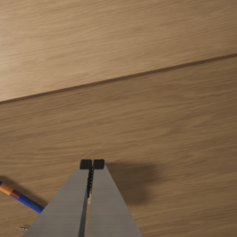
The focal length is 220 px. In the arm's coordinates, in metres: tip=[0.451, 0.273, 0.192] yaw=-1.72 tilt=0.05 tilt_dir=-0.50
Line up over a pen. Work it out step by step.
Pen: pixel (16, 195)
Spot straight below the gripper: (97, 114)
Error right in the image ≈ -0.109 m
Error up in the image ≈ -0.110 m
Image right, in the arm's axes = (cos(yaw), sin(yaw)) = (cos(-1.72), sin(-1.72)) = (-0.149, -0.989)
Image up, in the arm's axes = (-sin(yaw), cos(yaw)) = (0.989, -0.149)
Move = error right * image right + error up * image up = -0.109 * (-0.149, -0.989) + (-0.110) * (0.989, -0.149) = (-0.093, 0.124) m
New position = tip + move = (0.451, 0.273) + (-0.093, 0.124) = (0.358, 0.397) m
Length of the move = sqrt((-0.093)^2 + 0.124^2) = 0.155 m
Lined up before moving (within 0.02 m)? 0.155 >= 0.02, so no
